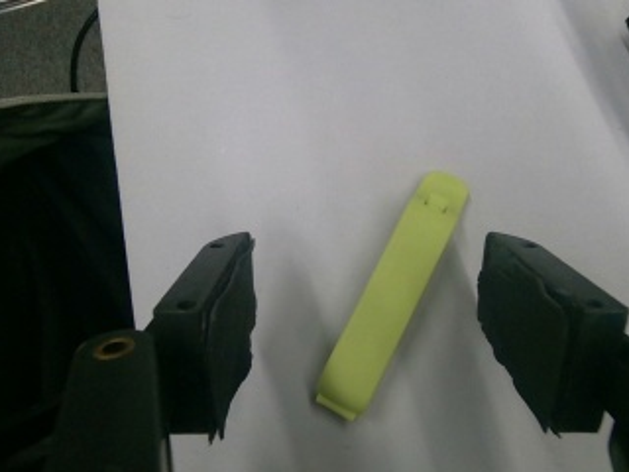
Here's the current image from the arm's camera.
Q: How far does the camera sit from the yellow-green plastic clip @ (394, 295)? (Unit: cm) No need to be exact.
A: That's 11 cm.
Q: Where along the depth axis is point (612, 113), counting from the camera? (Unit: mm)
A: About 117 mm.
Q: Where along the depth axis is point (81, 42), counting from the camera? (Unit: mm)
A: The camera is 922 mm from point (81, 42).
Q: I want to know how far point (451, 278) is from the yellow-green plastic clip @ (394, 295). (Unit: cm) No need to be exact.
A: It comes to 2 cm.
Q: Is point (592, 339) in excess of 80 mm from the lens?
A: no
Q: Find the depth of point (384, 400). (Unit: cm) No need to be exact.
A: Somewhere near 11 cm.
